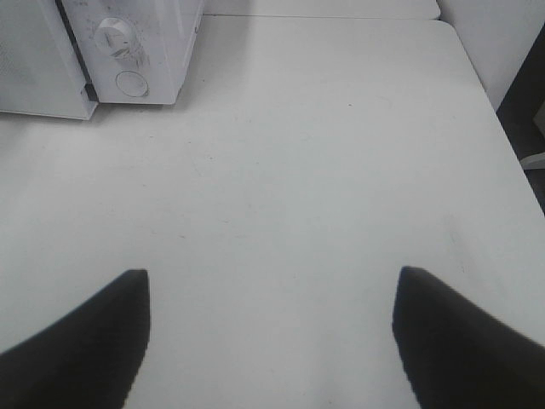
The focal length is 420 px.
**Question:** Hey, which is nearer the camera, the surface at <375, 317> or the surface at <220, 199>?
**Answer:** surface at <375, 317>

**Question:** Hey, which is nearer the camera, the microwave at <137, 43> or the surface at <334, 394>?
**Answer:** surface at <334, 394>

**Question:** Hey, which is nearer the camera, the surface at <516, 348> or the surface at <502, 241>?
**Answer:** surface at <516, 348>

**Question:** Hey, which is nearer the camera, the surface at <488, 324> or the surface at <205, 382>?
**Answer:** surface at <488, 324>

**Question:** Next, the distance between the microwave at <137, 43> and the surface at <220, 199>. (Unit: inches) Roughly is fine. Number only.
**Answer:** 7

